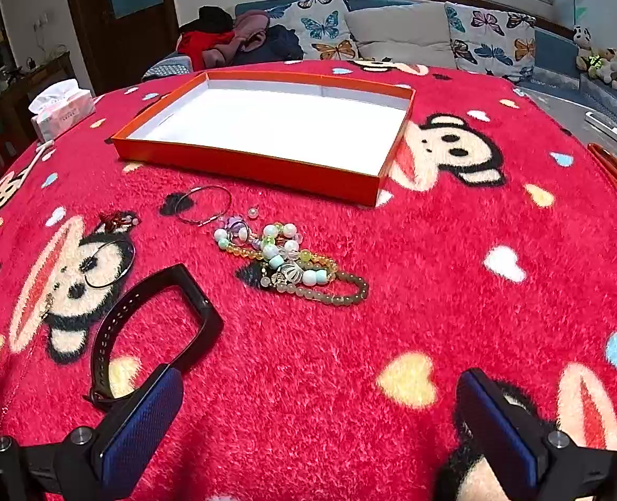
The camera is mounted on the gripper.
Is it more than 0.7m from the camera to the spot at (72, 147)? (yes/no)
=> no
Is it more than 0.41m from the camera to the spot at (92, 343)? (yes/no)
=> no
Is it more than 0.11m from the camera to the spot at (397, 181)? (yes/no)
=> yes
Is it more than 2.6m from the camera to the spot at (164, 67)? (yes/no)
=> no
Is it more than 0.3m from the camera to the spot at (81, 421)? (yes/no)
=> no
